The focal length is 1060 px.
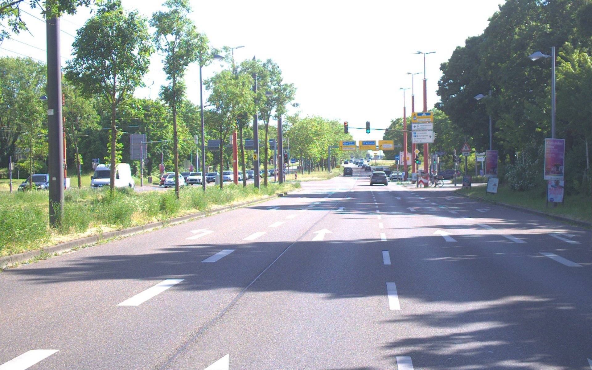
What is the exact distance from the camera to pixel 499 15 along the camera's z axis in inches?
2264

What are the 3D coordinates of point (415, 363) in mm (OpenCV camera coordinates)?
(957, 1431, 8334)

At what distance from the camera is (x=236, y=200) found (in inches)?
1738

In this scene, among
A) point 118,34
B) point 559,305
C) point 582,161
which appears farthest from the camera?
point 582,161

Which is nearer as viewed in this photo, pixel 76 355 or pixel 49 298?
pixel 76 355

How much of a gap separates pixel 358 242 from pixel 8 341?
43.7 feet

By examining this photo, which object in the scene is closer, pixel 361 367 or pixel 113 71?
pixel 361 367

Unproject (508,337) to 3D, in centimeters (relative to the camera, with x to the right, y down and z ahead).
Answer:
(198, 143, 975)

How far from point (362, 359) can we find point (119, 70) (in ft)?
71.8

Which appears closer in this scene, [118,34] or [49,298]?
[49,298]

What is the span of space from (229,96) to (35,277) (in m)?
33.7

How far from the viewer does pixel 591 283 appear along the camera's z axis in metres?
14.4

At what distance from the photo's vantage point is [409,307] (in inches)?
463

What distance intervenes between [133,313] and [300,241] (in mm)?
11354

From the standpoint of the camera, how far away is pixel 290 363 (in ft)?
27.1

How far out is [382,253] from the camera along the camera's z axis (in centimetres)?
1927

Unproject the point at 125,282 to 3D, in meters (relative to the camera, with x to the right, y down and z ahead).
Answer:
(-2.25, 1.35, 14.09)

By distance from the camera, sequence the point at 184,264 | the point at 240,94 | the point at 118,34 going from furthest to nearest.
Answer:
the point at 240,94
the point at 118,34
the point at 184,264

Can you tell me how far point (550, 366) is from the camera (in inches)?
323

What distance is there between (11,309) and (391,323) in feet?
13.4

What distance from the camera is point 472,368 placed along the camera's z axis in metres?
8.13

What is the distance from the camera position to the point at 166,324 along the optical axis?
1044cm

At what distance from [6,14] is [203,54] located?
58.1 ft
